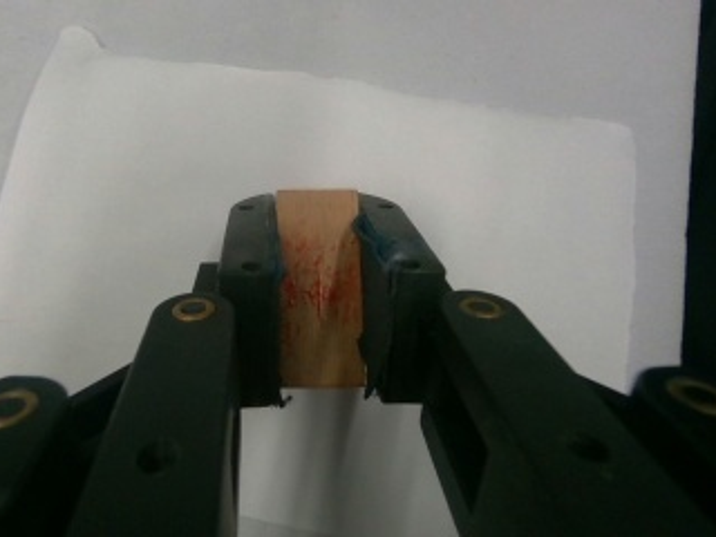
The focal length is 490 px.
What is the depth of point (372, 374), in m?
0.091
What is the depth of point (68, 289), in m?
0.111
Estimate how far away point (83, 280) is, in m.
0.112
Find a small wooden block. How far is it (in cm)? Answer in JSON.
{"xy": [321, 291], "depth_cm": 9.7}
